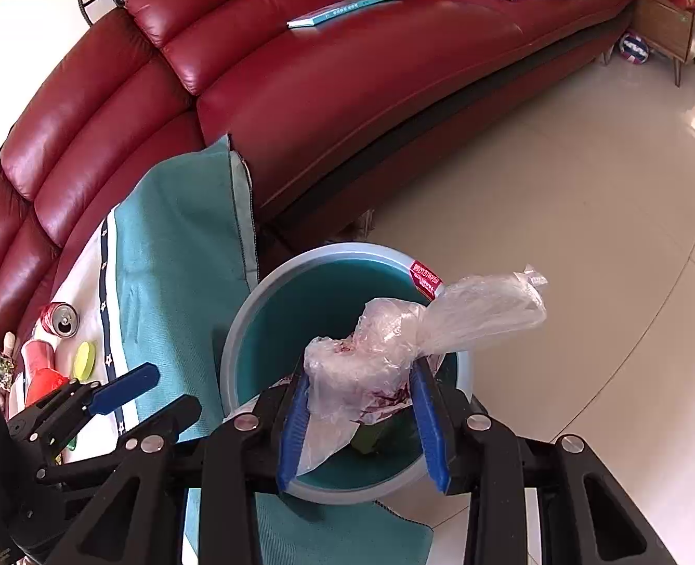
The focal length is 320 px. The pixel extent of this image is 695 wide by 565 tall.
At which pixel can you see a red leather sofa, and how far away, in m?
(316, 78), 0.503 m

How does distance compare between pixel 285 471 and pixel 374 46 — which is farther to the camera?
pixel 374 46

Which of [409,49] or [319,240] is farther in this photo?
[319,240]

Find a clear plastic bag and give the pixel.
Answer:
[420, 328]

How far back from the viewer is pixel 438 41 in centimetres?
47.5

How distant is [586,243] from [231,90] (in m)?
0.93

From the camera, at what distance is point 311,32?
24.11 inches

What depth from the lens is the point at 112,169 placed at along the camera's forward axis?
0.75 m

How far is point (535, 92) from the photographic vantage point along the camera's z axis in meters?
0.66

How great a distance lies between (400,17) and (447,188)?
18.18 inches

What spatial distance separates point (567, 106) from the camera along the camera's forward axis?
763 mm

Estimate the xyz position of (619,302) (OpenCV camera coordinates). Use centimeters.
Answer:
(60.4, 4.4, 52.0)

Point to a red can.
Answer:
(58, 320)

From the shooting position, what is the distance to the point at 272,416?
8.3 cm

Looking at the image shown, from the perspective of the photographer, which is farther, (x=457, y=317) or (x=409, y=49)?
(x=409, y=49)

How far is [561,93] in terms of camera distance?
2.594 feet

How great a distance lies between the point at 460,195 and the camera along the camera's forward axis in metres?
0.77

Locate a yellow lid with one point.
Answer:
[84,359]

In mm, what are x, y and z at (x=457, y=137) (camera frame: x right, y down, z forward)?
(255, -341, 662)

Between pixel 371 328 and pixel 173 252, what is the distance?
337 millimetres

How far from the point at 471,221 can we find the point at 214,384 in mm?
678
